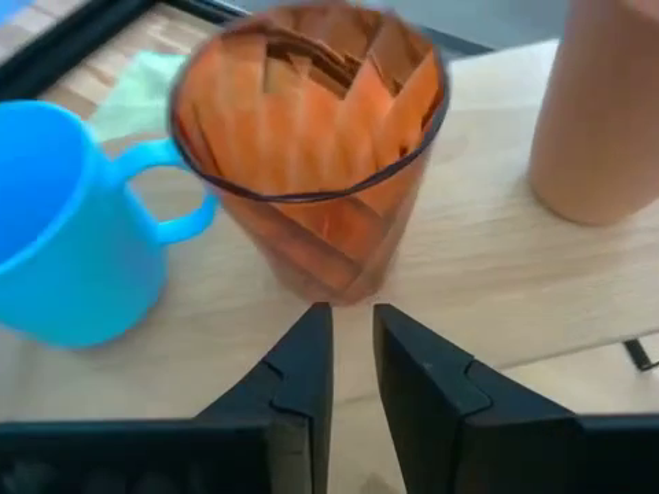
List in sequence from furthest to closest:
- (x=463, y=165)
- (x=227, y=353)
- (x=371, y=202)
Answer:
1. (x=463, y=165)
2. (x=227, y=353)
3. (x=371, y=202)

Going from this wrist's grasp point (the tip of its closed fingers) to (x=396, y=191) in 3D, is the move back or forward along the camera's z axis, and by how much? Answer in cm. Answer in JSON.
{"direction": "forward", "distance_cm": 2.5}

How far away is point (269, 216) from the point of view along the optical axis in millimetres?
132

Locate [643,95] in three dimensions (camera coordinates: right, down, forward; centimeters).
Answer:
(10.5, -5.1, 15.0)

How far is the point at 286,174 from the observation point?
189mm

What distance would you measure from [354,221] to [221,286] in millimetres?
123

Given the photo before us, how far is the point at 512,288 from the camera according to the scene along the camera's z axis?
8.73 inches

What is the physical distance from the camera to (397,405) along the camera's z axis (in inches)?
3.49

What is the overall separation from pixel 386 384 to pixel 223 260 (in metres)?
0.167

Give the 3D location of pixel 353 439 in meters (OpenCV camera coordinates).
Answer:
(0.016, 0.126, 0.291)

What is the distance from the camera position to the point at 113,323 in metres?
0.206

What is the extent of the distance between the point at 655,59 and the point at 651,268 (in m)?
0.119

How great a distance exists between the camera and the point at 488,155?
10.22 inches

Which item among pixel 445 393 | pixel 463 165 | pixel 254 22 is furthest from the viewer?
pixel 463 165

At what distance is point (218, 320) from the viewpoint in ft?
0.752

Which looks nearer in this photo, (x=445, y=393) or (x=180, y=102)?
(x=445, y=393)

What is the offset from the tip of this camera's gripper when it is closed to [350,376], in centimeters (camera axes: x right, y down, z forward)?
(0.1, 4.2, 10.0)

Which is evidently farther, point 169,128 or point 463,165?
point 463,165

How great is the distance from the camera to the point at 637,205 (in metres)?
0.208

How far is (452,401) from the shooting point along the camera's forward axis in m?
0.064

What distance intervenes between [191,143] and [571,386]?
321mm

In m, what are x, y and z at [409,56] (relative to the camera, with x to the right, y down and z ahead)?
(0.027, -0.064, 0.151)

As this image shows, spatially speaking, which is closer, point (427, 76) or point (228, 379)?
point (427, 76)

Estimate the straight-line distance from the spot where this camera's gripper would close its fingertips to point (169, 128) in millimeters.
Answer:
87

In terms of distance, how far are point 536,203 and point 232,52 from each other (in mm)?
175

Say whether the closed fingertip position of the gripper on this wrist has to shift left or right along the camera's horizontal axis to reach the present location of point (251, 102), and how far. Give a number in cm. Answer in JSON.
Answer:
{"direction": "left", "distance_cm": 3.8}

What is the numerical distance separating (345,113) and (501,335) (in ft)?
0.415
